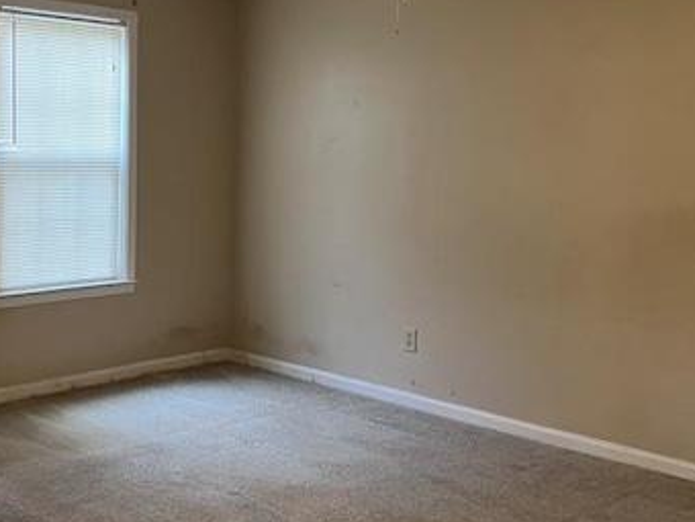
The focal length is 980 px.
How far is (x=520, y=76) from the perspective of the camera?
175 inches

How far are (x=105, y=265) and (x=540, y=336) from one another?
2361 millimetres

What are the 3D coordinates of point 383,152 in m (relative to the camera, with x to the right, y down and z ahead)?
(0.18, -0.56, 5.03)

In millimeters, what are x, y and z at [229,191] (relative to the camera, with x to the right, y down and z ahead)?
(-705, -418, 5814)

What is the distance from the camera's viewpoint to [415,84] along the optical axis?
4.85 meters

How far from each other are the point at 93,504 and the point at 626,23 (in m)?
2.86

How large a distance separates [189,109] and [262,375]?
5.15 feet

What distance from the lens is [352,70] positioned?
16.8 ft

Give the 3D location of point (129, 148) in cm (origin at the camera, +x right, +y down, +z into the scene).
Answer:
(-119, -61, 525)

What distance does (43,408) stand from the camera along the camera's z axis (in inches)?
187

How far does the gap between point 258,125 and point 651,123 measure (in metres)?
2.39

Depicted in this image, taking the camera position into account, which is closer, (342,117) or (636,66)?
(636,66)

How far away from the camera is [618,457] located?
426cm

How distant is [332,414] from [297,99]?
177 cm

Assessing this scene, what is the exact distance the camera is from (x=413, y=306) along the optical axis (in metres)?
4.98

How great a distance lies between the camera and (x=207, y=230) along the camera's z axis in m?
5.73

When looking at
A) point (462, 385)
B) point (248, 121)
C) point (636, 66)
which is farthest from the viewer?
point (248, 121)

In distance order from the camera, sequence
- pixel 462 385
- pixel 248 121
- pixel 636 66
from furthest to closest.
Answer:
pixel 248 121
pixel 462 385
pixel 636 66

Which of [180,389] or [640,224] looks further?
[180,389]

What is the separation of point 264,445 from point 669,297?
1.82 meters

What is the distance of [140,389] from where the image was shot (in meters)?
5.16

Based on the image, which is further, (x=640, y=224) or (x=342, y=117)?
(x=342, y=117)

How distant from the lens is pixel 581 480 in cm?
402
